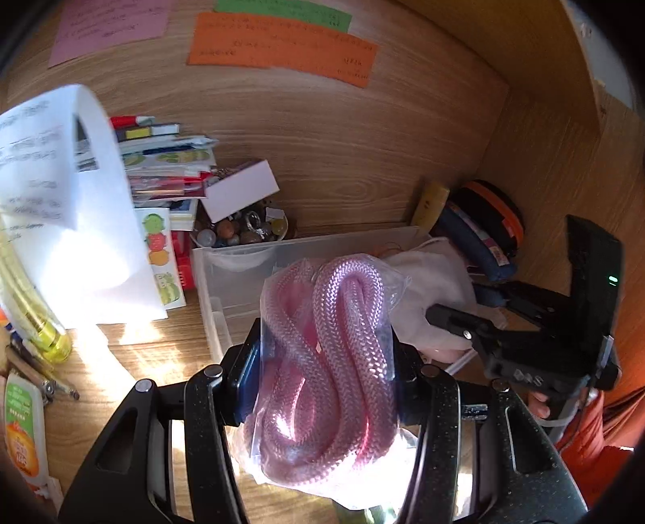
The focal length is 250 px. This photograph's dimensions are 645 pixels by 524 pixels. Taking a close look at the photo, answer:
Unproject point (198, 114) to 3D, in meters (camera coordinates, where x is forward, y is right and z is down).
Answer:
(0.202, -0.129, -0.153)

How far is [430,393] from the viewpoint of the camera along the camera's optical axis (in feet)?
0.215

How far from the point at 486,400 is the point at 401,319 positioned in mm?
139

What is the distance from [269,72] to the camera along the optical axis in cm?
20.1

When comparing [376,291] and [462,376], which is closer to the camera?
[376,291]

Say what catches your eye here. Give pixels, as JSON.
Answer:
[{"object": "clear bin", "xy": [238, 274]}]

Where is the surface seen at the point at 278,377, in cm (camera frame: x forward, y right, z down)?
(9.0, -1.7, 4.6)

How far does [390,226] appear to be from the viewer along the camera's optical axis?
424mm

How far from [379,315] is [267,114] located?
245 millimetres

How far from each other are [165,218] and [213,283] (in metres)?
0.072

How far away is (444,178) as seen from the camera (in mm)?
415

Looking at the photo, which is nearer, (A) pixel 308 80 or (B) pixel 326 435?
(B) pixel 326 435

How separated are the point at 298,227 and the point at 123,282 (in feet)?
0.823

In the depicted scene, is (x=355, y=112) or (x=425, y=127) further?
(x=425, y=127)

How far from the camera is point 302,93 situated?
0.760 feet

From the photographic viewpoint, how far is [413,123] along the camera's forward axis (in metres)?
0.310

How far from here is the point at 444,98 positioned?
0.291 m

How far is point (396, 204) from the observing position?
414 millimetres
